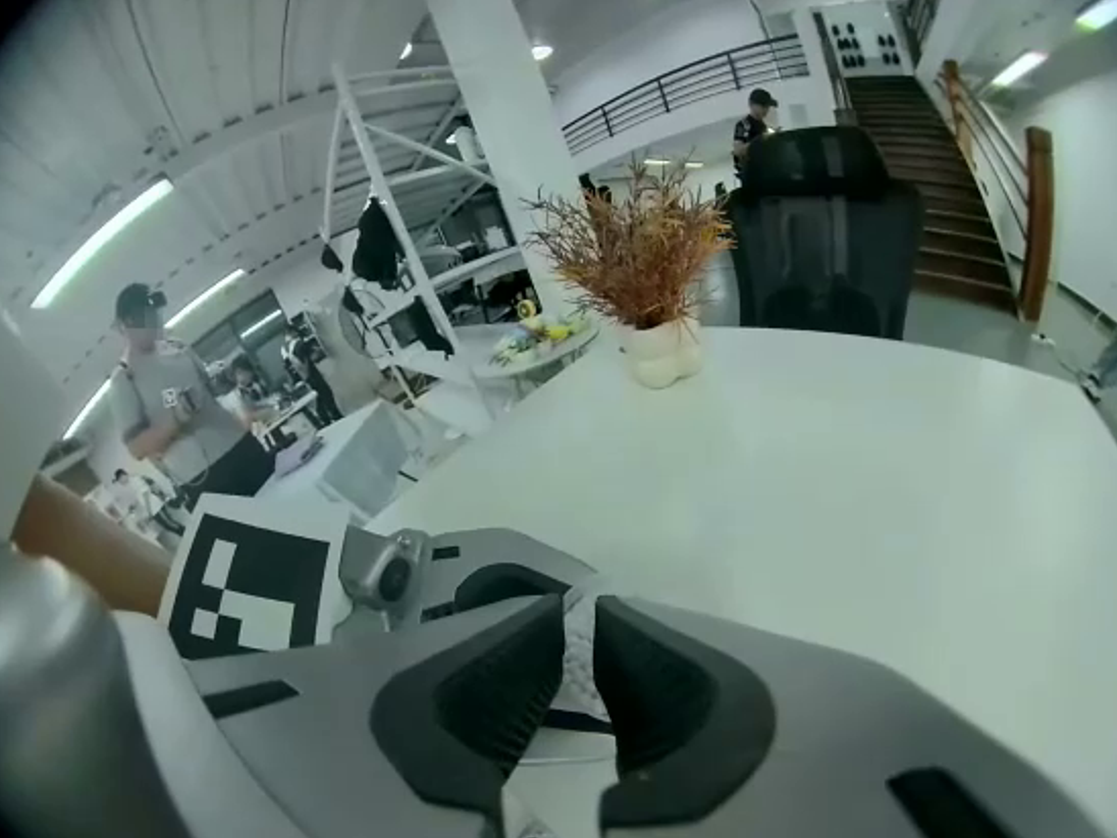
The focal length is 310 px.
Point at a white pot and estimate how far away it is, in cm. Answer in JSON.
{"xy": [661, 355], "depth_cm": 35.5}
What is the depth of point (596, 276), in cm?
30.7
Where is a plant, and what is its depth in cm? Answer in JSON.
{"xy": [634, 257], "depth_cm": 27.5}
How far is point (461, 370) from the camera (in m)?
1.140
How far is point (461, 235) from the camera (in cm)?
483.6
